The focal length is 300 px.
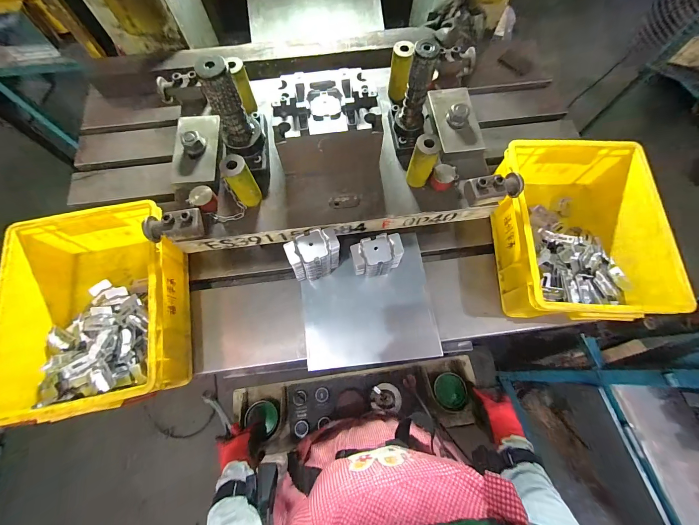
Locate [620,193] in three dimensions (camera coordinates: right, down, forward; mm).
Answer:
(580, -147, 636)

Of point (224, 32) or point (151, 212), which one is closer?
point (151, 212)

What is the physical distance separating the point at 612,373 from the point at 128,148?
1419 millimetres

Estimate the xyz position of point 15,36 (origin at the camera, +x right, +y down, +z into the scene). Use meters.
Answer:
(-1.071, -0.724, 0.952)

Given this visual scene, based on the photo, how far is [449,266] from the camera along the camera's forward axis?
0.652m

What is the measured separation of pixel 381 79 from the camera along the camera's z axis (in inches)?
25.85

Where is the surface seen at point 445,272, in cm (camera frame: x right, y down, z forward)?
(21.1, 2.2, 65.5)

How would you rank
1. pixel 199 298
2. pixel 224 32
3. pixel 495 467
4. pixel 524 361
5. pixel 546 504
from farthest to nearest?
pixel 524 361
pixel 224 32
pixel 199 298
pixel 495 467
pixel 546 504

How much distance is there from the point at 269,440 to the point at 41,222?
0.592m

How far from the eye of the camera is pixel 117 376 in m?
0.499

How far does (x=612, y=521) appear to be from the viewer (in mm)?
998

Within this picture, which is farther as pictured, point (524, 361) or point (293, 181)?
point (524, 361)

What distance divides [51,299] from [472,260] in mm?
852

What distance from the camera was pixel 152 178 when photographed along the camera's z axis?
0.750 meters

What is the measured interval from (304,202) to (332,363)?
0.317 metres

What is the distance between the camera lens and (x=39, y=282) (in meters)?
0.555

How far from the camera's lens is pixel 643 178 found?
57.5cm

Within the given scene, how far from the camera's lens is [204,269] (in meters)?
0.639

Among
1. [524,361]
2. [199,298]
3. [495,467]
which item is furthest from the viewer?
[524,361]

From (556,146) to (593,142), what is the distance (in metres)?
0.060

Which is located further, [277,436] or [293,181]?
[277,436]

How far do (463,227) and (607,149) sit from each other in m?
0.311

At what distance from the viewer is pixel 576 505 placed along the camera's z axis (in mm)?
1090
